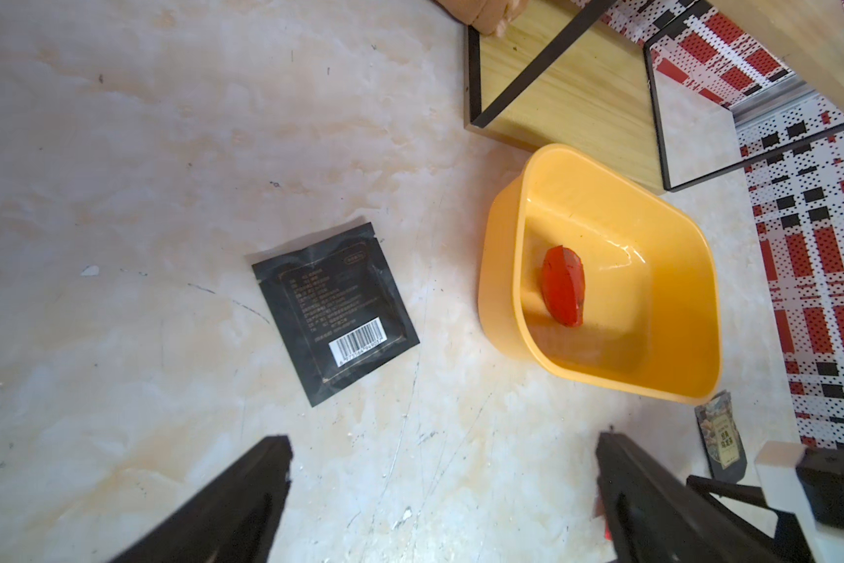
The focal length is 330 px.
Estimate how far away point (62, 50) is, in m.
0.178
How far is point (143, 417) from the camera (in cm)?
16.8
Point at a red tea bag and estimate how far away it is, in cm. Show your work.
Pixel: (563, 272)
Edge pixels: (541, 286), (584, 286)
Apparent size = 584 - 541 = 43 px
True size ~ 3.3 cm
Distance from the camera = focal length * true size / apparent size = 330 * 3.3 / 43 = 25.3 cm
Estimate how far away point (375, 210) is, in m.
0.245
